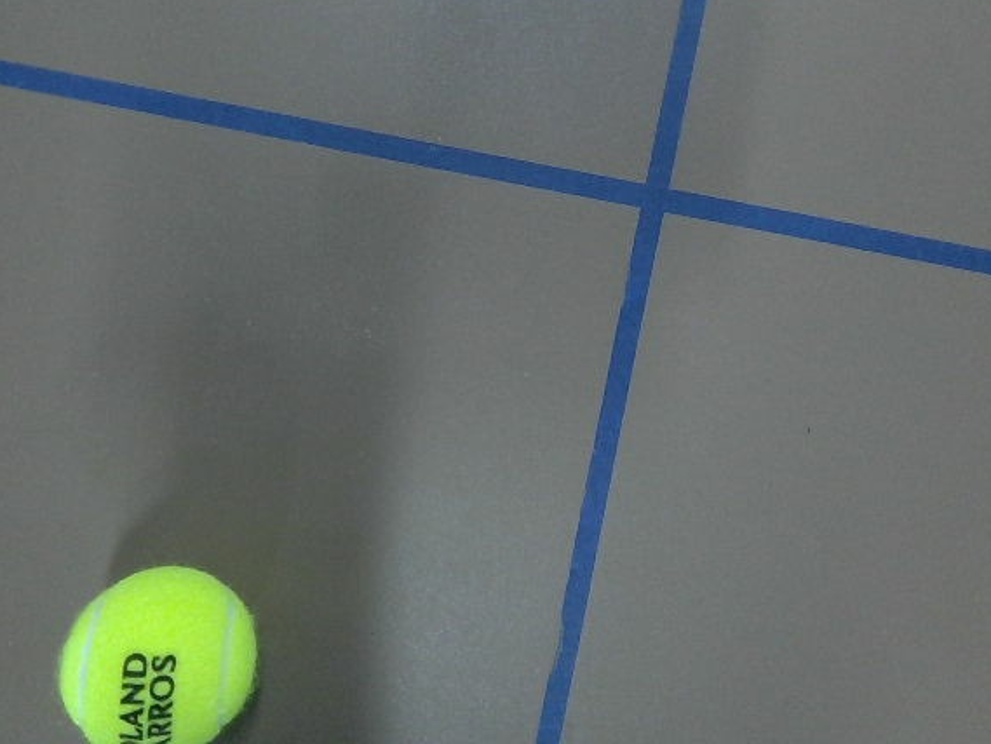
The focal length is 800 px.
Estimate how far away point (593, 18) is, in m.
0.337
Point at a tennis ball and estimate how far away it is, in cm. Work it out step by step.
Location: (157, 666)
Endpoints: (61, 655), (255, 655)
Size in pixels = 255 − 61 = 194 px
Physical size ≈ 6.7 cm
Depth = focal length × physical size ÷ size in pixels = 800 × 6.7 ÷ 194 = 27.6 cm
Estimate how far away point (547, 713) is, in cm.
34.3
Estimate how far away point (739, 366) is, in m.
0.341
